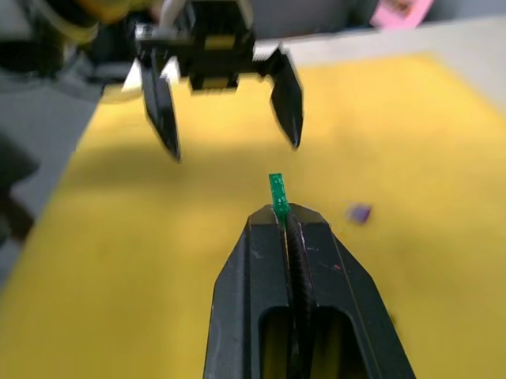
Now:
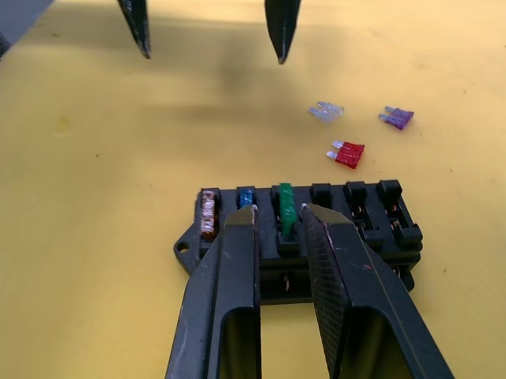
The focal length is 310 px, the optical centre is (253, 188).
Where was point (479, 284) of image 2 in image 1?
[444, 354]
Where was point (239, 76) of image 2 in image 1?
[228, 198]
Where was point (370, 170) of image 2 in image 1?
hidden
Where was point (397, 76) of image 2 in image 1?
[352, 175]
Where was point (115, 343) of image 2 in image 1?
out of view
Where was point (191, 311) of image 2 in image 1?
on the gripper
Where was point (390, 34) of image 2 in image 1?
[341, 135]
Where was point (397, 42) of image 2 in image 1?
[347, 142]
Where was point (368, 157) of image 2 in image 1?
hidden
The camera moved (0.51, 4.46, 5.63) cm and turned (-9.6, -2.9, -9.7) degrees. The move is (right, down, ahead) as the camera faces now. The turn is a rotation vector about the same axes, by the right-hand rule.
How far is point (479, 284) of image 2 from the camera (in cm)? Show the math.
Same point in image 1: (444, 354)
Lens distortion: small
With the camera's turn undone = (444, 354) rotated by (9.6, 2.9, 9.7) degrees = (425, 325)
Disparity in x = 425 − 479 = -54 px
Pixels from centre = 425 − 253 = 172 px
Depth = (focal length × move right − pixels from centre × move ahead) / disparity = (310 × 0.51 − 172 × 5.63) / (-54) = (158.1 − 968.36) / (-54) = -810.26 / (-54) = 15.0 cm
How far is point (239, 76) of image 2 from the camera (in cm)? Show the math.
Same point in image 1: (228, 198)
Lens distortion: small
With the camera's turn undone = (228, 198) rotated by (9.6, 2.9, 9.7) degrees = (247, 143)
Disparity in y = 143 − 76 = 67 px
Pixels from centre = 143 − 188 = -45 px
Depth = (focal length × move down − pixels from centre × move ahead) / disparity = (310 × 4.46 − (-45) × 5.63) / 67 = (1382.6 − (-253.35)) / 67 = 1635.95 / 67 = 24.4 cm
